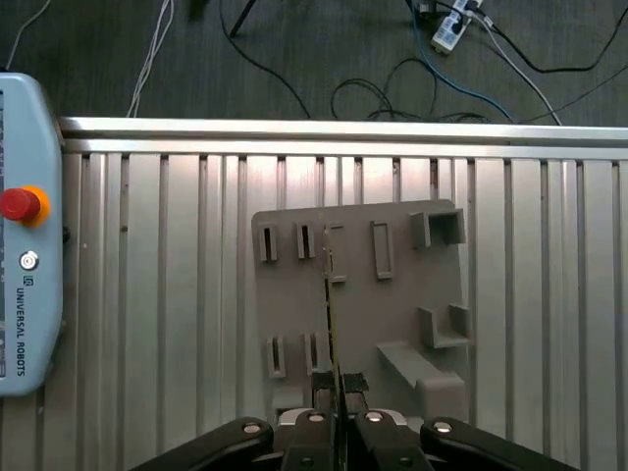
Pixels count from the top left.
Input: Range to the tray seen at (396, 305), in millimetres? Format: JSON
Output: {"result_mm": 392}
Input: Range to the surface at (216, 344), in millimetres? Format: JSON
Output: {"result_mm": 392}
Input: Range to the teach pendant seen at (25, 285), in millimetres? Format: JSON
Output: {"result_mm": 348}
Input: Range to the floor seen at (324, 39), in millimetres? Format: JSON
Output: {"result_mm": 1264}
